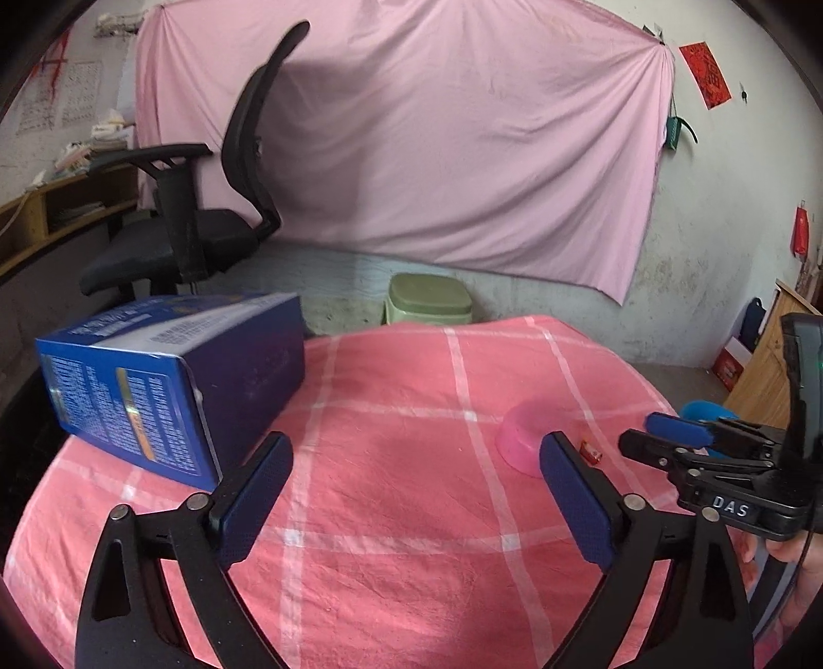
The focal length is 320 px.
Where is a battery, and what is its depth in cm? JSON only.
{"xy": [591, 452], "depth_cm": 17.9}
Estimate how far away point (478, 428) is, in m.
0.195
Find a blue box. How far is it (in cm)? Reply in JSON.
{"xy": [170, 391], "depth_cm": 9.8}
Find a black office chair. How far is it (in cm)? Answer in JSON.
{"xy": [225, 236], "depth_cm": 52.2}
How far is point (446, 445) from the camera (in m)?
0.176
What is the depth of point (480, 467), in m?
0.165
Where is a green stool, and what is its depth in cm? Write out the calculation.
Location: (429, 301)
Edges: (385, 298), (472, 299)
Span in pixels = sqrt((472 - 385)**2 + (299 - 298)**2) = 87 px
Real span ~ 24.1 cm
Distance = focal length * real span / span in pixels = 320 * 24.1 / 87 = 88.6 cm
